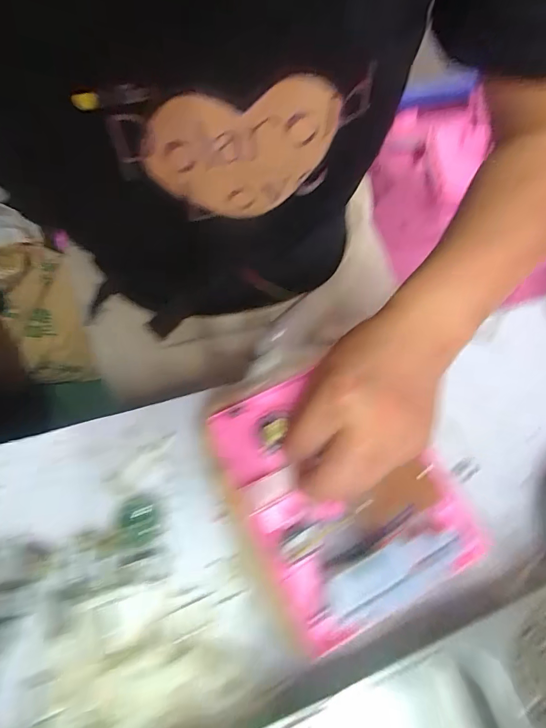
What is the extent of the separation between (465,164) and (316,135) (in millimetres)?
577

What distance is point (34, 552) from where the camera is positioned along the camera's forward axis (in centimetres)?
26.5

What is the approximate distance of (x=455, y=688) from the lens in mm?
252

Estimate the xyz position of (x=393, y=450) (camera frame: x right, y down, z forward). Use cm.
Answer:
(6.5, 4.7, 20.3)

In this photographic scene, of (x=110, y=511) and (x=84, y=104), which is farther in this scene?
(x=110, y=511)

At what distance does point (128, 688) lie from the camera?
8.97 inches

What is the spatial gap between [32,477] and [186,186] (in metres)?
0.23

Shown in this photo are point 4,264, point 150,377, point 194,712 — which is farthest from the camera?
point 4,264

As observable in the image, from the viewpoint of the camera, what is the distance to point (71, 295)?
0.91m

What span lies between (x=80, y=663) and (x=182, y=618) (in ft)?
0.21

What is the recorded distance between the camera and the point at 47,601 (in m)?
0.26

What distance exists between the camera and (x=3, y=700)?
0.775 feet

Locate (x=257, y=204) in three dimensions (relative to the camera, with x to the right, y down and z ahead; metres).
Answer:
(-0.010, -0.103, 0.243)

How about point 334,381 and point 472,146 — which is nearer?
point 334,381

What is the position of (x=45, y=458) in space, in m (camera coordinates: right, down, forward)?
(-0.172, 0.071, 0.284)

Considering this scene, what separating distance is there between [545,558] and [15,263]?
900 millimetres

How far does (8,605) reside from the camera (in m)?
0.25

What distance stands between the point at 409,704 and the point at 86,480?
286mm

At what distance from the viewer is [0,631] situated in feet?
0.81

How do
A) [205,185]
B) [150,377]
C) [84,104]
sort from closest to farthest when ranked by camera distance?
1. [84,104]
2. [205,185]
3. [150,377]

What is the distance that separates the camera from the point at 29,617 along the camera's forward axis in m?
0.25

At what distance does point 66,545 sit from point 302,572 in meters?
0.17

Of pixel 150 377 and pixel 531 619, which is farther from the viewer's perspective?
pixel 150 377
